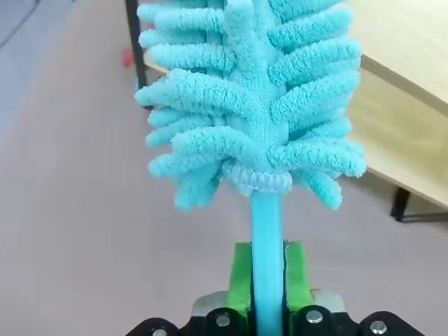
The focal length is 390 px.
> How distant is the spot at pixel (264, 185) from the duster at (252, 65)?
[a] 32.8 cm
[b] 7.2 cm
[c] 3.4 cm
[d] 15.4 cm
[c] 3.4 cm
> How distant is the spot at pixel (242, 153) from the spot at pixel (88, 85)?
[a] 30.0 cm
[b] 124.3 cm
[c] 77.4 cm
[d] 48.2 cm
[d] 48.2 cm
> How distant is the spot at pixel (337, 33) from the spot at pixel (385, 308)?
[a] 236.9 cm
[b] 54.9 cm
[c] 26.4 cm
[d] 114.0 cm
[b] 54.9 cm
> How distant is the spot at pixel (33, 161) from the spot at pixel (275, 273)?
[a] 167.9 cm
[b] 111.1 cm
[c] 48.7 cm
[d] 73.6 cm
[c] 48.7 cm
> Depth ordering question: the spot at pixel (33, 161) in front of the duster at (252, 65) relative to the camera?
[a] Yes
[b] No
[b] No
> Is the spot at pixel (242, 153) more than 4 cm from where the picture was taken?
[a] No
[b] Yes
[b] Yes
